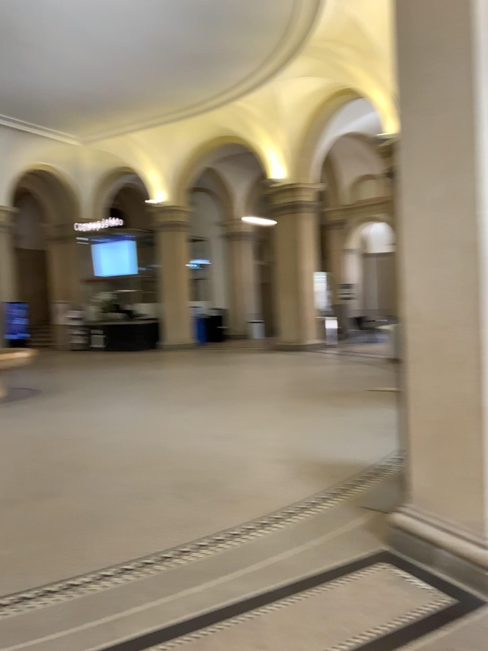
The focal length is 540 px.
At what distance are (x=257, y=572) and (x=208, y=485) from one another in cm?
148

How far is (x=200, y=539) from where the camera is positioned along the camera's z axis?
3.46 m

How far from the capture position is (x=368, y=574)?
2924 mm

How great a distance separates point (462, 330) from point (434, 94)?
4.11 ft

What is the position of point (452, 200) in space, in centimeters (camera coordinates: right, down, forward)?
(107, -63, 281)

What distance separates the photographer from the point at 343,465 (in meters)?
4.77

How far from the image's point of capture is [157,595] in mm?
2834

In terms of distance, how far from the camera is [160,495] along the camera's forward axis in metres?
4.26

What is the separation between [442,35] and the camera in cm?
280

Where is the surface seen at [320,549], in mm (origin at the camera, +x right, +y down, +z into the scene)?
(448, 1343, 3230)

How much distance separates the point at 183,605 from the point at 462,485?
5.11 feet

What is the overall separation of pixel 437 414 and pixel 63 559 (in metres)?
2.36

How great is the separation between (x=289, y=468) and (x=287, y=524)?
3.80 feet

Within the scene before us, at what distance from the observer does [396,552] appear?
315 cm

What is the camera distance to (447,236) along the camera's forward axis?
2.85 m

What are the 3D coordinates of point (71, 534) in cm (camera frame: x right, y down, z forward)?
(-116, 141, 363)

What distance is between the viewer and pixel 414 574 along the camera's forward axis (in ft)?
9.51
